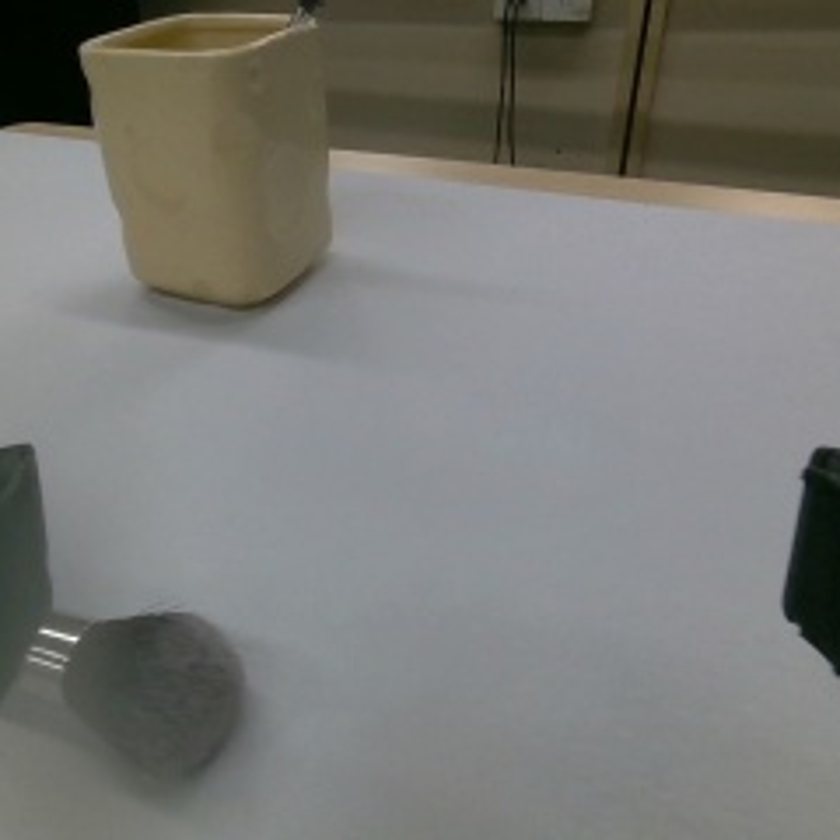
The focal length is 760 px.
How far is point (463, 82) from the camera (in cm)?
147.7
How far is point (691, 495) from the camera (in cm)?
23.3
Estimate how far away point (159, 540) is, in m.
0.230
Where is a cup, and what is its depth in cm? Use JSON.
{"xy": [204, 78], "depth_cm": 28.0}
